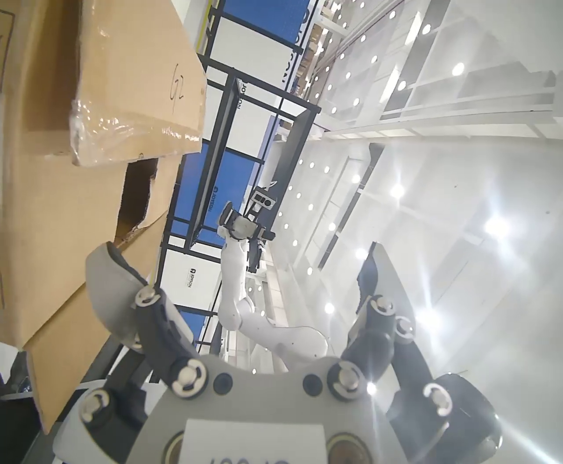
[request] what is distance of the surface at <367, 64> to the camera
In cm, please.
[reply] 549.1 cm
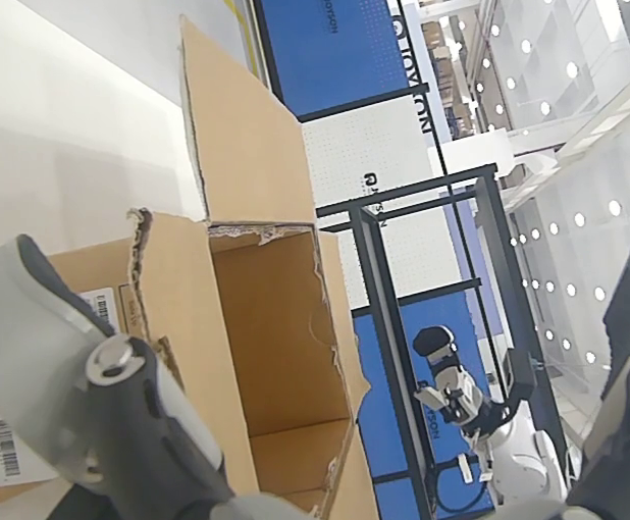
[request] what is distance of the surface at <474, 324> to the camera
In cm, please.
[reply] 338.0 cm
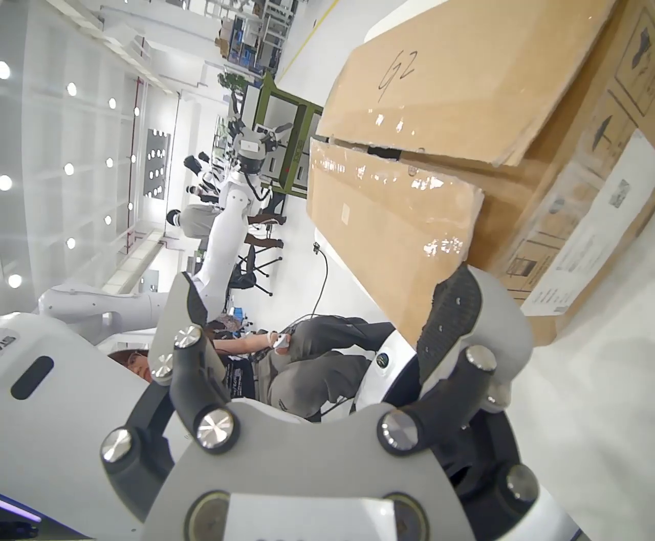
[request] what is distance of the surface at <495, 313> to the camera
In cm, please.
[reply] 7.1 cm
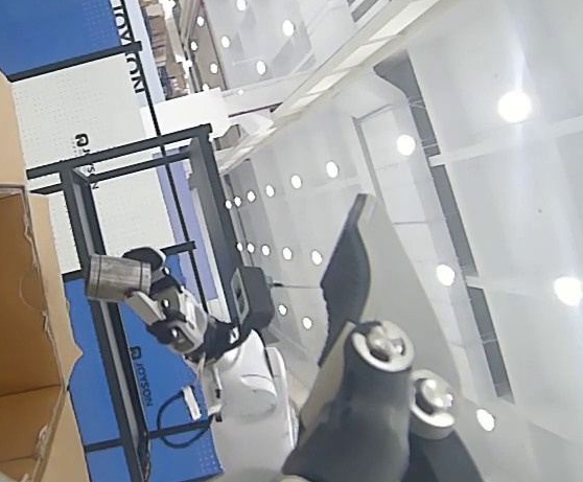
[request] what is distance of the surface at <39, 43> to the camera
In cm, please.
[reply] 307.2 cm
